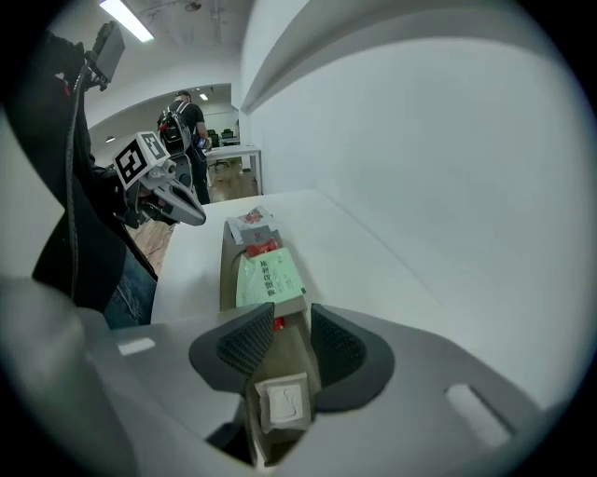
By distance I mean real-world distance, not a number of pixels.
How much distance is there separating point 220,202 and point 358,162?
529 mm

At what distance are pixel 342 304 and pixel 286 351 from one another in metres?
0.14

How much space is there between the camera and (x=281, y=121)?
908 mm

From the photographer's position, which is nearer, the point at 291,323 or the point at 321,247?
the point at 291,323

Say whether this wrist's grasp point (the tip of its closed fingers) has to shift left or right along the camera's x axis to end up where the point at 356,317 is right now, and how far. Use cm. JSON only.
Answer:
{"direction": "right", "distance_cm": 4.5}

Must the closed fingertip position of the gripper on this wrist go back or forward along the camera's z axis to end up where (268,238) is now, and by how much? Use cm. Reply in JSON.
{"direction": "forward", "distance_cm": 17.6}

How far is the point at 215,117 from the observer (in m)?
3.47

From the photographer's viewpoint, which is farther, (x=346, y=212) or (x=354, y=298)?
(x=346, y=212)

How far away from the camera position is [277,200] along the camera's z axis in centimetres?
55.0

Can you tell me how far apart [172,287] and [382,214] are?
572 millimetres

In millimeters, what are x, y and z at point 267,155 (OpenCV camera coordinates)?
(-329, -931, 1483)

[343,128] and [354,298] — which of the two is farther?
[343,128]

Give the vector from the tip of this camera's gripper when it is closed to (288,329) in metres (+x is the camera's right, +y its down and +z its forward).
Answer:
(-0.004, 0.100, 0.097)

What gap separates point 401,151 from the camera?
0.27m

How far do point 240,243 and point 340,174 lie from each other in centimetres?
44.4

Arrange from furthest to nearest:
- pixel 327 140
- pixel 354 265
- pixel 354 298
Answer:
pixel 327 140
pixel 354 265
pixel 354 298

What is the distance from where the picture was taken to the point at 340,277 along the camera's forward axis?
299mm

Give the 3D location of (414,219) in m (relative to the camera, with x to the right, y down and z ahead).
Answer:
(0.292, -0.039, 0.285)

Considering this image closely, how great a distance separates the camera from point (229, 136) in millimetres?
3963

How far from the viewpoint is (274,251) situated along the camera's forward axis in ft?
0.80

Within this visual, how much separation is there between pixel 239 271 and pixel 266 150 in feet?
5.49

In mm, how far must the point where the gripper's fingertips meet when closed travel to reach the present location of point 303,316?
105

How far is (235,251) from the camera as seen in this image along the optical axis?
0.824 ft

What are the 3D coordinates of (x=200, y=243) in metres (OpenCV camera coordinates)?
(-0.265, 0.023, 0.346)

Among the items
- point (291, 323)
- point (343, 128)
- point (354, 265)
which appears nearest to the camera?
point (291, 323)

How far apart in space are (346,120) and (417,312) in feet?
1.97

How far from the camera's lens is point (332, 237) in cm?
40.1
